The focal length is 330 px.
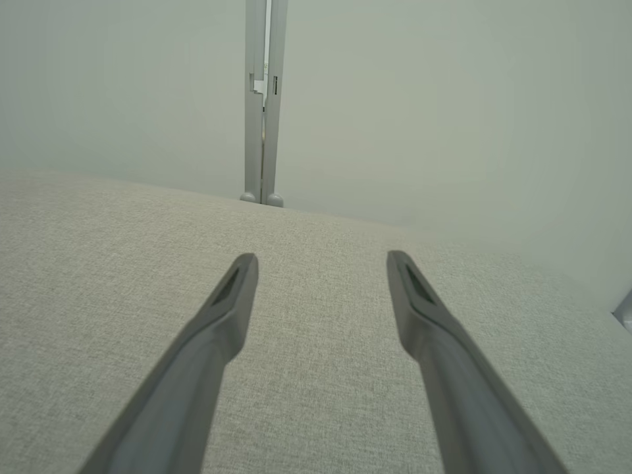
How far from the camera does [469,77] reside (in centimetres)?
62.7

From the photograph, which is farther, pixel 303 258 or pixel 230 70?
pixel 230 70

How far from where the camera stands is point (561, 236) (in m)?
0.762

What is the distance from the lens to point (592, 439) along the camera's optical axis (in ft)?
0.716

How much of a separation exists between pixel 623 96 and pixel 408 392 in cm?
75.4

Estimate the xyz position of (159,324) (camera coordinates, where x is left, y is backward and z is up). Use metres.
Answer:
(0.118, -0.243, -0.067)

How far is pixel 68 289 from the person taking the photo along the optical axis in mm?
259

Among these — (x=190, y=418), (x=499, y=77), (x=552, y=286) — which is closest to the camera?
(x=190, y=418)

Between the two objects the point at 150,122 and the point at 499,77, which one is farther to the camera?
the point at 150,122

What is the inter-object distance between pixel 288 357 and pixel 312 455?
6.6cm

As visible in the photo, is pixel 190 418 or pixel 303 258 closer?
pixel 190 418

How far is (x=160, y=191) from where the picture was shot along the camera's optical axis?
0.465 m

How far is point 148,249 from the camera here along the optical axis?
318mm

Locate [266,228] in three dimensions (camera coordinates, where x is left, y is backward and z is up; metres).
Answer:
(0.060, -0.397, 0.010)

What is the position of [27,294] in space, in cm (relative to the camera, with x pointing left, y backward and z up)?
(23.0, -24.9, -4.6)

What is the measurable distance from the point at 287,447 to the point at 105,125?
2.766 feet

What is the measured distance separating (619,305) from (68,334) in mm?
1151

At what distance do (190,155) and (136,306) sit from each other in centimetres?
59.3

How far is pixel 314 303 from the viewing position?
0.289 meters

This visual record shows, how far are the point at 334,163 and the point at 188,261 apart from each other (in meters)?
0.502

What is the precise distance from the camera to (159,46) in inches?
25.84

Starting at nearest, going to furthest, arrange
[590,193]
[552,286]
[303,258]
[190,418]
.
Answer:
[190,418] → [303,258] → [552,286] → [590,193]

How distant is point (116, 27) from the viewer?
64.6 centimetres
